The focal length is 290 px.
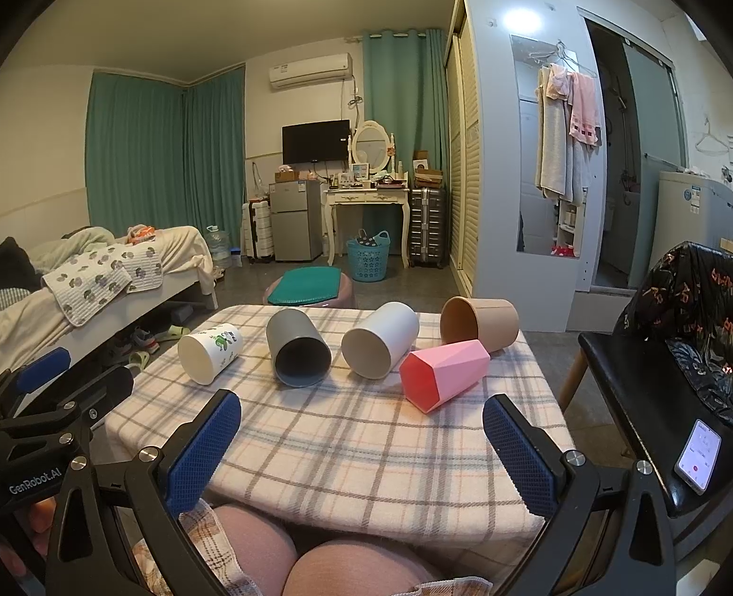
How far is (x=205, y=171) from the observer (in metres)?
3.087

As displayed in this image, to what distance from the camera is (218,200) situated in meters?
3.214

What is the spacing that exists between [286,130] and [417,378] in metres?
3.192

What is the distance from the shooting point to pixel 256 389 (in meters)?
0.341

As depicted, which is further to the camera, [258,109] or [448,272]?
[258,109]

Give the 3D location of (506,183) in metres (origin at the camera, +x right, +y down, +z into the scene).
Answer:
(0.670, -0.553, 1.206)

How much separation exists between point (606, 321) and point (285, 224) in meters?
2.819

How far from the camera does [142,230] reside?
4.623ft

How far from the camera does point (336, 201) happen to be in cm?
251.9

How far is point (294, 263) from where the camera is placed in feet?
9.431

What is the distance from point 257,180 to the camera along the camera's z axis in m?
3.023

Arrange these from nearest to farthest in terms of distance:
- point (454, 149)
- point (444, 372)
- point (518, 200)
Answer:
point (444, 372) < point (518, 200) < point (454, 149)

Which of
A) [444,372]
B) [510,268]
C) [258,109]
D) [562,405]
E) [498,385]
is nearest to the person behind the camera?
[444,372]

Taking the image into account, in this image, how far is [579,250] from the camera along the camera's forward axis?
125.3 cm

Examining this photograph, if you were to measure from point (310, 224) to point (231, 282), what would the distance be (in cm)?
94.9

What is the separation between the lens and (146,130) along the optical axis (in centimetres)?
222.1

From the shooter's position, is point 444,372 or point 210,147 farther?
point 210,147

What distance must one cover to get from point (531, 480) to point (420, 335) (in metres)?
0.396

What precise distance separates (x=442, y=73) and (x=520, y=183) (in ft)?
6.413

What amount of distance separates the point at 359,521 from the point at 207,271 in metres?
1.806

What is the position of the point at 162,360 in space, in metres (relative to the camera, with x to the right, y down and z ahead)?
(-0.339, 0.101, 0.391)

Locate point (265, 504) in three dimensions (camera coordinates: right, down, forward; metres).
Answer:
(-0.087, 0.176, 0.193)
